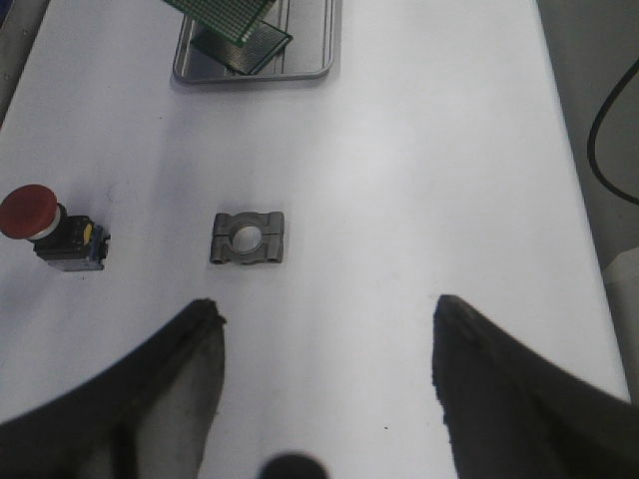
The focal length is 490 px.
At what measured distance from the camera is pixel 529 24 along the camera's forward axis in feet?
1.417

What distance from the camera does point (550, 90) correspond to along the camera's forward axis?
0.400 m

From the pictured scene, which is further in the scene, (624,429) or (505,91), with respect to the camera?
(505,91)

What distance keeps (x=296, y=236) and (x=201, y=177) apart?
0.096m

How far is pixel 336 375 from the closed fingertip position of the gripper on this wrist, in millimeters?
216

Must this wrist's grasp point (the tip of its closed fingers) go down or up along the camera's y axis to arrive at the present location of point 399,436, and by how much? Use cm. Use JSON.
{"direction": "down", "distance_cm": 9.9}

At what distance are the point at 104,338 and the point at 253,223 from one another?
13.1 cm

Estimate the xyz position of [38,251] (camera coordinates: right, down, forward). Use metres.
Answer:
(-0.191, 0.022, 0.337)

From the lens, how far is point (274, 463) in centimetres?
30.3

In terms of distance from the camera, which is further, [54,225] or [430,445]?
[54,225]

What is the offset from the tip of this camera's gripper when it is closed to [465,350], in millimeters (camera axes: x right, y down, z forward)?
(30, -7, -17)

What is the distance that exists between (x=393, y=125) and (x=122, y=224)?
0.229 m

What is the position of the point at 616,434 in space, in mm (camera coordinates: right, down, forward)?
(38, 27, 63)

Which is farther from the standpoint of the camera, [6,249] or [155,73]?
[155,73]

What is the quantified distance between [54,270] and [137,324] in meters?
0.083

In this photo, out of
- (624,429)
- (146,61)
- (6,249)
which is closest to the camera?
(624,429)

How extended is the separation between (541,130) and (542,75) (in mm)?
55

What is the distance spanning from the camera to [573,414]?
0.069m

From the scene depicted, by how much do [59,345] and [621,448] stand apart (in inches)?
14.45

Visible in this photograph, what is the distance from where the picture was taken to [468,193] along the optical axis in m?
0.367

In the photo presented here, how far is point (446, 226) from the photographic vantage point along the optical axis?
35.7cm

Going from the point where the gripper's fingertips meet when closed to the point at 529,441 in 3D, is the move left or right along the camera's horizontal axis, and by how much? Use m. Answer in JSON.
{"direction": "right", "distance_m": 0.032}

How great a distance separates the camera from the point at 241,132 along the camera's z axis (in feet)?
1.358

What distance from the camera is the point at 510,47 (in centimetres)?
42.2

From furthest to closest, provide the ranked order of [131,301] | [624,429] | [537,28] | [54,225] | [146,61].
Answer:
1. [146,61]
2. [537,28]
3. [131,301]
4. [54,225]
5. [624,429]

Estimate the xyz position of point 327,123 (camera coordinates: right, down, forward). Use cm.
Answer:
(0.6, -8.0, 40.9)

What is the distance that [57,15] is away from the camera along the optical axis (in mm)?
493
